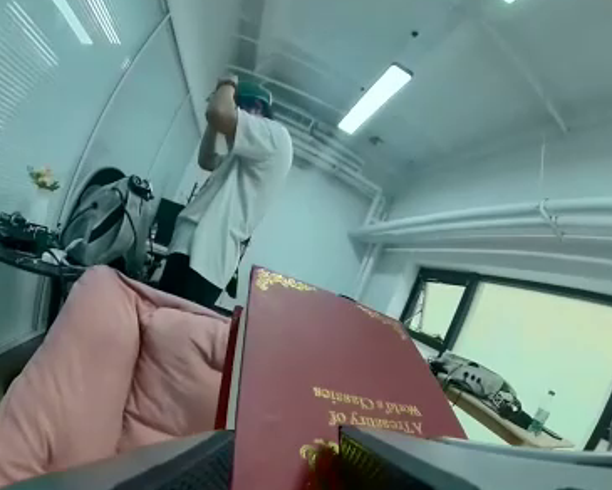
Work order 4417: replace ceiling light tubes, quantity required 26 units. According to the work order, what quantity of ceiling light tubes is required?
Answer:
26 units.
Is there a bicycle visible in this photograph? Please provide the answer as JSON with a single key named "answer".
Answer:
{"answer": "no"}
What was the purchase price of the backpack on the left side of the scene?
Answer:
The purchase price cannot be determined from the photograph.
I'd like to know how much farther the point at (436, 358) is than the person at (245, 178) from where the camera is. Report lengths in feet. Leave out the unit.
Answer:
1.4
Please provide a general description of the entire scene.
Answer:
The photograph shows an indoor room seen from a low, tilted viewpoint, with a dark red book and soft pink fabric in the foreground. A person in a loose white top stands behind them with raised arms, near a grey bag on a table. Pipes run along the pale walls, a bright light is mounted on the ceiling, and a dark-framed window is on the right.
